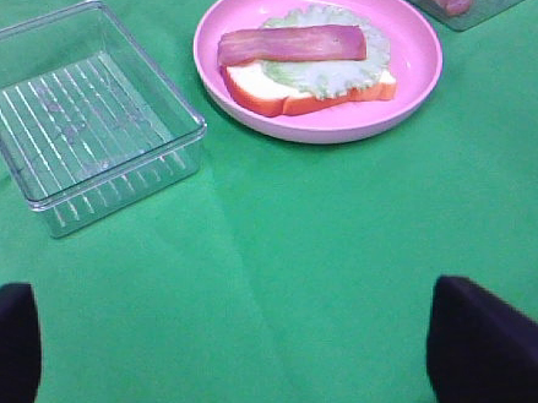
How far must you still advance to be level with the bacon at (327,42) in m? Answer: 0.415 m
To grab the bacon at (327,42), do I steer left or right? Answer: right
